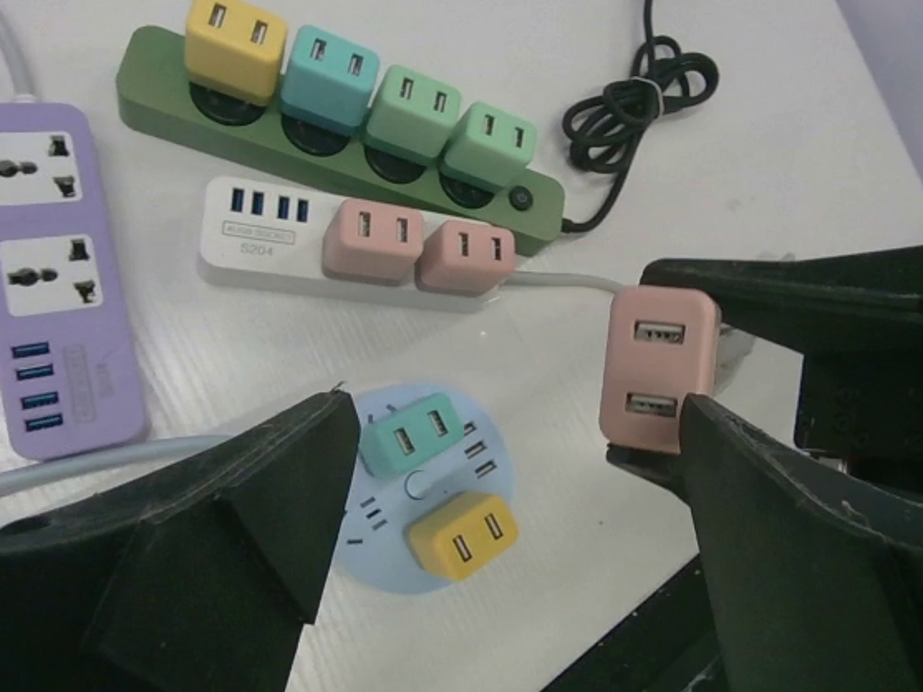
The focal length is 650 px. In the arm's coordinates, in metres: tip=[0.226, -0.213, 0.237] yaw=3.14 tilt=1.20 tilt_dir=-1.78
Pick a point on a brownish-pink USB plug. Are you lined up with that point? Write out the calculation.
Brownish-pink USB plug: pixel (660, 328)
Spot straight below the gripper: (329, 455)
Error right in the picture ≈ 0.032 m
Error up in the picture ≈ 0.019 m
Picture right, in the arm's axes = (cos(yaw), sin(yaw)) = (cos(3.14), sin(3.14)) = (-1.000, 0.002)
Picture up, in the arm's axes = (-sin(yaw), cos(yaw)) = (-0.002, -1.000)
Move = error right · picture right + error up · picture up = 0.032 · (-1.000, 0.002) + 0.019 · (-0.002, -1.000) = (-0.032, -0.019) m
Goal = tip + move = (0.226, -0.213) + (-0.032, -0.019) = (0.194, -0.232) m
Length of the move = √((-0.032)² + (-0.019)²) = 0.037 m
Lined up (within 0.02 m)? 0.037 ≥ 0.02, so no
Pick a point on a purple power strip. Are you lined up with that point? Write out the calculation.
Purple power strip: pixel (75, 403)
Spot straight below the gripper: (329, 455)
Error right in the picture ≈ -0.112 m
Error up in the picture ≈ 0.016 m
Picture right, in the arm's axes = (cos(yaw), sin(yaw)) = (cos(3.14), sin(3.14)) = (-1.000, 0.002)
Picture up, in the arm's axes = (-sin(yaw), cos(yaw)) = (-0.002, -1.000)
Move = error right · picture right + error up · picture up = -0.112 · (-1.000, 0.002) + 0.016 · (-0.002, -1.000) = (0.112, -0.016) m
Goal = tip + move = (0.226, -0.213) + (0.112, -0.016) = (0.338, -0.229) m
Length of the move = √(0.112² + (-0.016)²) = 0.113 m
Lined up (within 0.02 m)? 0.113 ≥ 0.02, so no
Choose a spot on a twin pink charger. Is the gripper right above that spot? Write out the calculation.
Twin pink charger: pixel (373, 240)
Spot straight below the gripper: (329, 455)
Error right in the picture ≈ -0.002 m
Error up in the picture ≈ 0.093 m
Picture right, in the arm's axes = (cos(yaw), sin(yaw)) = (cos(3.14), sin(3.14)) = (-1.000, 0.002)
Picture up, in the arm's axes = (-sin(yaw), cos(yaw)) = (-0.002, -1.000)
Move = error right · picture right + error up · picture up = -0.002 · (-1.000, 0.002) + 0.093 · (-0.002, -1.000) = (0.002, -0.093) m
Goal = tip + move = (0.226, -0.213) + (0.002, -0.093) = (0.228, -0.306) m
Length of the move = √(0.002² + (-0.093)²) = 0.093 m
Lined up (within 0.02 m)? 0.093 ≥ 0.02, so no
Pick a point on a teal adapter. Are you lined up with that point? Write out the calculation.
Teal adapter: pixel (328, 80)
Spot straight below the gripper: (329, 455)
Error right in the picture ≈ -0.030 m
Error up in the picture ≈ 0.169 m
Picture right, in the arm's axes = (cos(yaw), sin(yaw)) = (cos(3.14), sin(3.14)) = (-1.000, 0.002)
Picture up, in the arm's axes = (-sin(yaw), cos(yaw)) = (-0.002, -1.000)
Move = error right · picture right + error up · picture up = -0.030 · (-1.000, 0.002) + 0.169 · (-0.002, -1.000) = (0.030, -0.169) m
Goal = tip + move = (0.226, -0.213) + (0.030, -0.169) = (0.256, -0.382) m
Length of the move = √(0.030² + (-0.169)²) = 0.172 m
Lined up (within 0.02 m)? 0.172 ≥ 0.02, so no
